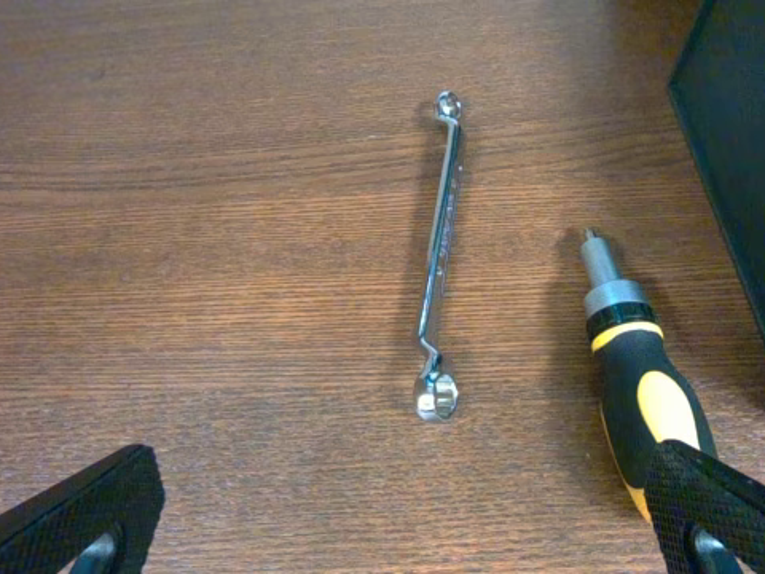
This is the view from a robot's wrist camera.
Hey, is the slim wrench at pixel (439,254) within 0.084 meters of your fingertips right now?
no
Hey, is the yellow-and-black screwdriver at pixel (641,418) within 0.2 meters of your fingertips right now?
yes
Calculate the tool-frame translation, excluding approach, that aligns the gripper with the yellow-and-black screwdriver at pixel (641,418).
right 0.073 meters / down 0.034 meters
